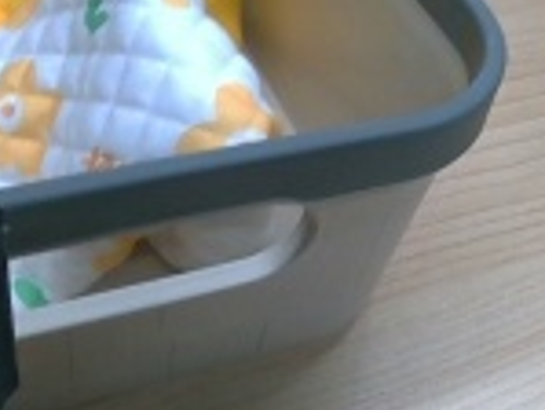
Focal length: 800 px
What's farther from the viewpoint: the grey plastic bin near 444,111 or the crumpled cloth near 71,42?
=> crumpled cloth
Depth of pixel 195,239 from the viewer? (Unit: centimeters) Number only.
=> 18.4
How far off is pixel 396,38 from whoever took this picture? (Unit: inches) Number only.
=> 8.2
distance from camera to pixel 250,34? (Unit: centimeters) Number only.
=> 29.5
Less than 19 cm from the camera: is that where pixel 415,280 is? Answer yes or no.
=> No
